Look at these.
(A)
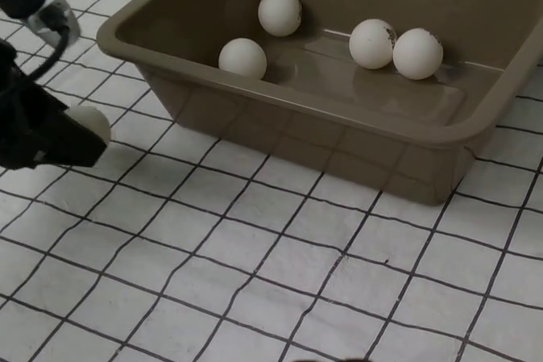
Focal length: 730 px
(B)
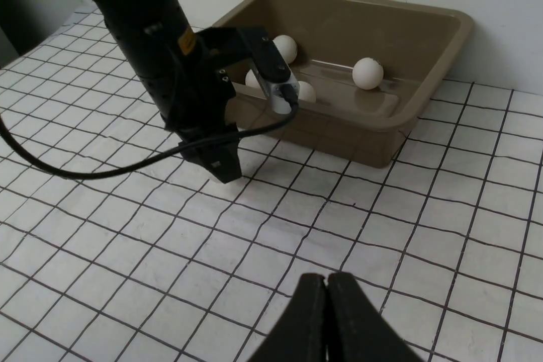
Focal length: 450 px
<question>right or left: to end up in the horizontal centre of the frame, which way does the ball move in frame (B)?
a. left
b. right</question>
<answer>a</answer>
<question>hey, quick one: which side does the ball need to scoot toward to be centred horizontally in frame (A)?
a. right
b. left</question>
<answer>b</answer>
